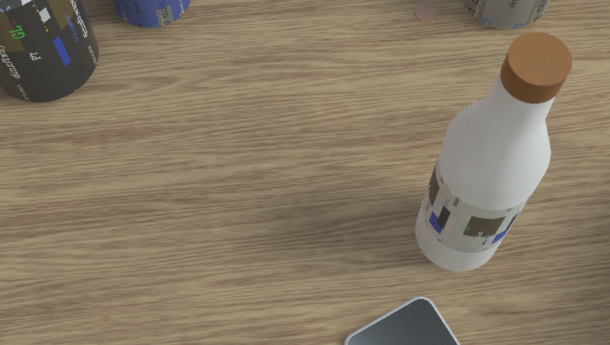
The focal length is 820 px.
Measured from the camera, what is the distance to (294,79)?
650mm

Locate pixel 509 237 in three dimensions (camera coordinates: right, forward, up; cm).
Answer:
(14.7, 59.5, -4.7)

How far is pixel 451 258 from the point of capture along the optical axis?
1.848 ft

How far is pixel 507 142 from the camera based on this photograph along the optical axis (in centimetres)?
43.1

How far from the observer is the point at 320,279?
1.907 feet

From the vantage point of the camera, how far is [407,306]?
565mm

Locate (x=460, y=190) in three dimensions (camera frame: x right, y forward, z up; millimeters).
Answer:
(89, 474, -10)

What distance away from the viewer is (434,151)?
624 mm

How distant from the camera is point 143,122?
63.3 centimetres

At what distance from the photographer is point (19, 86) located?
613 millimetres

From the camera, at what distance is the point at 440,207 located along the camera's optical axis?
1.684ft

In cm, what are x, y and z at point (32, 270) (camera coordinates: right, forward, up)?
(-19.4, 58.3, -6.9)
